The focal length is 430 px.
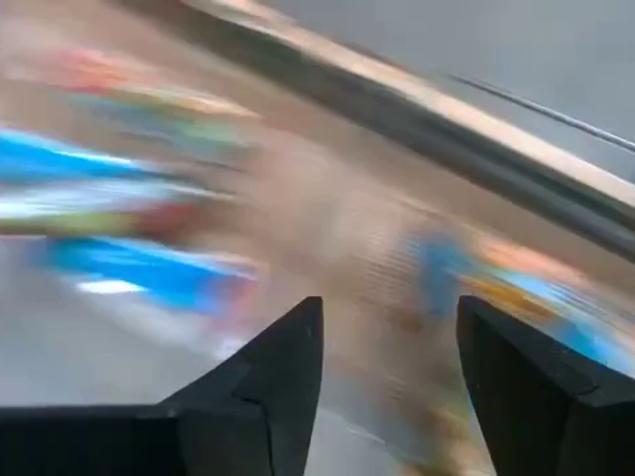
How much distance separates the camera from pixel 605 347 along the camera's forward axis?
210mm

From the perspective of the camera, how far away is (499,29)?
24.7 centimetres

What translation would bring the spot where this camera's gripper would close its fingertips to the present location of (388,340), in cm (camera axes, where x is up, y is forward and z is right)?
(-3.4, 11.3, 1.8)

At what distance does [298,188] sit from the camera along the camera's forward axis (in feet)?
0.79

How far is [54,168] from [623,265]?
0.32 meters

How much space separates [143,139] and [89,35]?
7.9 cm

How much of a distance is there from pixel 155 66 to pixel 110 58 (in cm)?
2.8

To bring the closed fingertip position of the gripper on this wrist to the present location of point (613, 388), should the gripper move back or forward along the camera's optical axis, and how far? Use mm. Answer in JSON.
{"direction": "back", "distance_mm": 51}

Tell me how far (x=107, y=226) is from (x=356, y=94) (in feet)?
0.52

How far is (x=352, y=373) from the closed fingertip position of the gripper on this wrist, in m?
0.12

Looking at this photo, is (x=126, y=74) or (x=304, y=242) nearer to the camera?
(x=304, y=242)

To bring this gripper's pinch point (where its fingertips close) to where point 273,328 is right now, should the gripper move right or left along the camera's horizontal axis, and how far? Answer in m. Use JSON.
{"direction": "left", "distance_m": 0.028}

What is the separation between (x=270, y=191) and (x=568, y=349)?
19.1 centimetres

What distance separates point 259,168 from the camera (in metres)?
0.24

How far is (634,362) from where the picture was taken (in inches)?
8.18

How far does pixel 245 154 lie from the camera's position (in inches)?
9.74

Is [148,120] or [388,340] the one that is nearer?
[388,340]

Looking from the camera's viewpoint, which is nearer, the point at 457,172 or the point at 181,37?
the point at 457,172

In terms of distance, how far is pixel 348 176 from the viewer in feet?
0.79

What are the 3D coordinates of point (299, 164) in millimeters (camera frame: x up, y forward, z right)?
(41, 244, -10)

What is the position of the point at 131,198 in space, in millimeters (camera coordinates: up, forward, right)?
(22, 246, -103)

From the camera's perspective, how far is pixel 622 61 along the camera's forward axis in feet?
0.79

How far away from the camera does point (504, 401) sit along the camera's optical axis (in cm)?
7.5

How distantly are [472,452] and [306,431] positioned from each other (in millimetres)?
164

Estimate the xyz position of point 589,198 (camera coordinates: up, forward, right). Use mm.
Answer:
(22, 224, 150)
